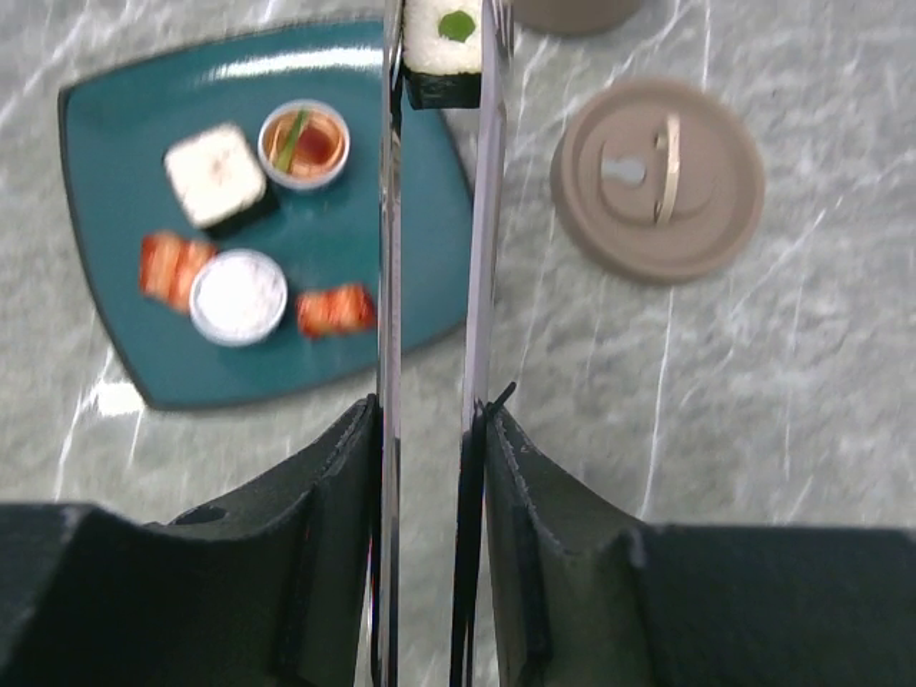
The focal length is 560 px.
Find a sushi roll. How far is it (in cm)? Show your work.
Location: (215, 172)
Edges: (195, 135), (241, 227)
Apparent size = sqrt((241 - 195)**2 + (227 - 135)**2) = 103 px
True size ~ 4.6 cm
Depth = focal length * true size / apparent size = 560 * 4.6 / 103 = 25.0 cm
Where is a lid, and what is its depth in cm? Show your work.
Location: (656, 172)
Edges: (572, 125), (745, 241)
Apparent size = sqrt((745 - 572)**2 + (241 - 125)**2) = 208 px
True size ~ 11.3 cm
Depth = focal length * true size / apparent size = 560 * 11.3 / 208 = 30.4 cm
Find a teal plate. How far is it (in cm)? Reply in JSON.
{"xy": [122, 115], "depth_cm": 27.1}
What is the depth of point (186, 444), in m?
0.27
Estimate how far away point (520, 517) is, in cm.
7.8
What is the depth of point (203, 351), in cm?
26.0
